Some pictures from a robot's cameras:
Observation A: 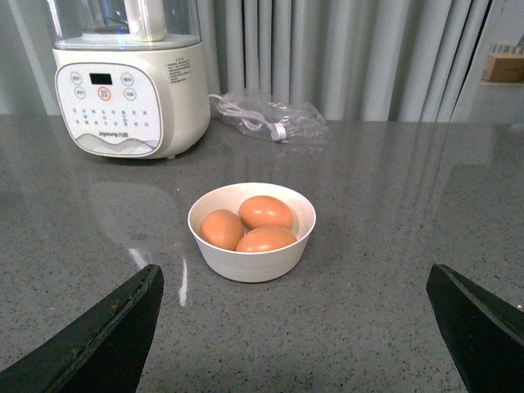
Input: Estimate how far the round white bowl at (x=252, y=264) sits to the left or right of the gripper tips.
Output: 1.7 cm left.
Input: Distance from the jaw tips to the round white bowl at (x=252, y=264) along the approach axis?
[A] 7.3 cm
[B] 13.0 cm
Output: B
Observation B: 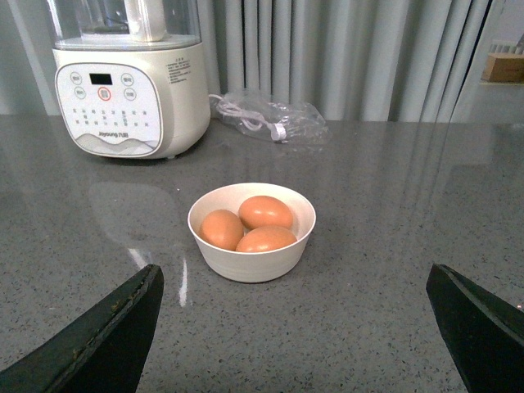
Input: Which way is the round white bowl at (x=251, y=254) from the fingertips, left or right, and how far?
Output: 1.8 cm left.
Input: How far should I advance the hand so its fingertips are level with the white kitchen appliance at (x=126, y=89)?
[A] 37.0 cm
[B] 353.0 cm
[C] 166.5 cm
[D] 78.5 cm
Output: A
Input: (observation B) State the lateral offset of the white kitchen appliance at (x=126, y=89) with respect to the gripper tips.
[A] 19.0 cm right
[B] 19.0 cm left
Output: B
